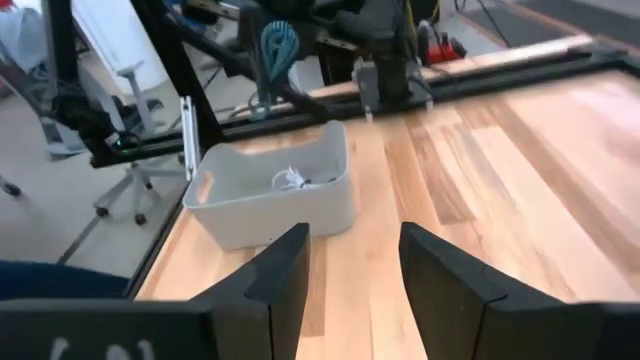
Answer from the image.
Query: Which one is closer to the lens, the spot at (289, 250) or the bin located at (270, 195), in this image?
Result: the spot at (289, 250)
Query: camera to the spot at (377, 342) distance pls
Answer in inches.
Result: 11.2 in
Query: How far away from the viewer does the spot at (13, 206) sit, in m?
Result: 2.394 m
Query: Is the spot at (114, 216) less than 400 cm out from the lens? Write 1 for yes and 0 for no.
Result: 1
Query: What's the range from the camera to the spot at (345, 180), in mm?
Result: 360 mm
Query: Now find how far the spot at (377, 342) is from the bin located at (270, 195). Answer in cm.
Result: 18.1 cm
